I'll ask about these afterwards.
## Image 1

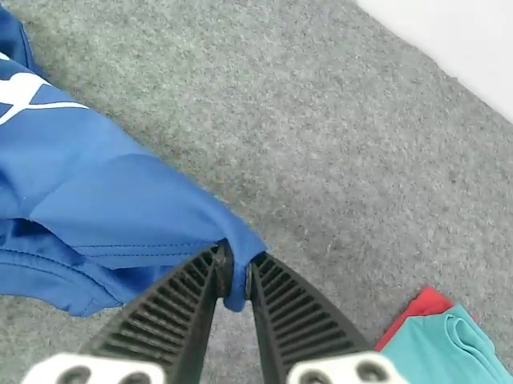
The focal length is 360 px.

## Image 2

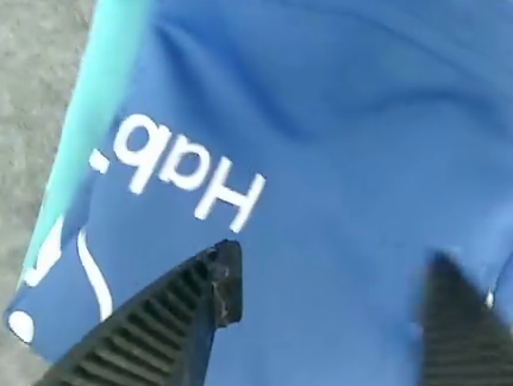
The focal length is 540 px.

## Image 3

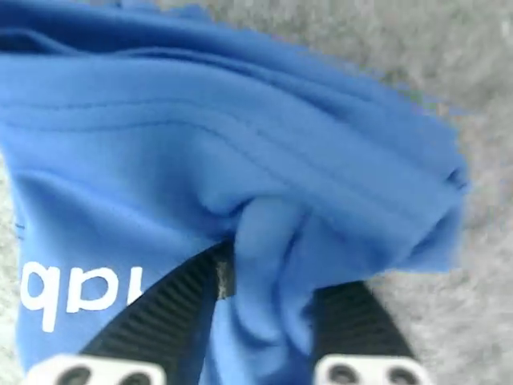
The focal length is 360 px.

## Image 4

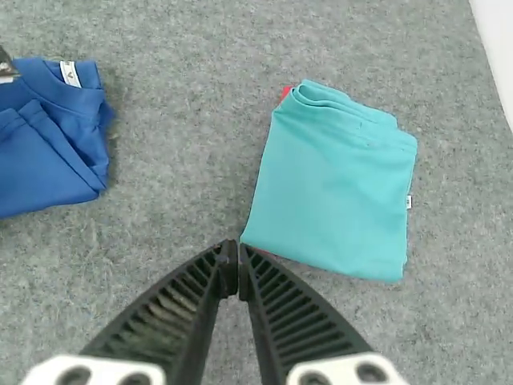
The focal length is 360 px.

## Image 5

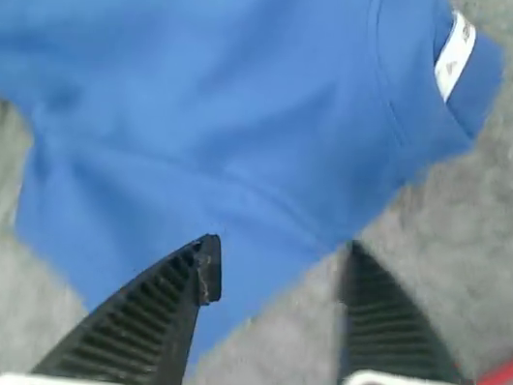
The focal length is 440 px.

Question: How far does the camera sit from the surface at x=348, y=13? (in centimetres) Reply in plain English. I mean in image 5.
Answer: The surface at x=348, y=13 sits about 19.7 centimetres away.

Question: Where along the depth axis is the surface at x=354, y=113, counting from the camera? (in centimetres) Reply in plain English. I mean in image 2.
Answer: 17.6 centimetres or so.

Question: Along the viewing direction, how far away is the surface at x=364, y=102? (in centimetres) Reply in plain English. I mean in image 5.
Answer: Approximately 20.6 centimetres.

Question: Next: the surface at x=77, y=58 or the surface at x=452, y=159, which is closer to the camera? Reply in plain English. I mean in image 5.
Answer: The surface at x=77, y=58.

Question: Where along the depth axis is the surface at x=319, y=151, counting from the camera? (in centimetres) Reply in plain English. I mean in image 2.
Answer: Roughly 17.7 centimetres.

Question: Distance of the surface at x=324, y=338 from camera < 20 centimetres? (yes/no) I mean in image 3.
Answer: yes

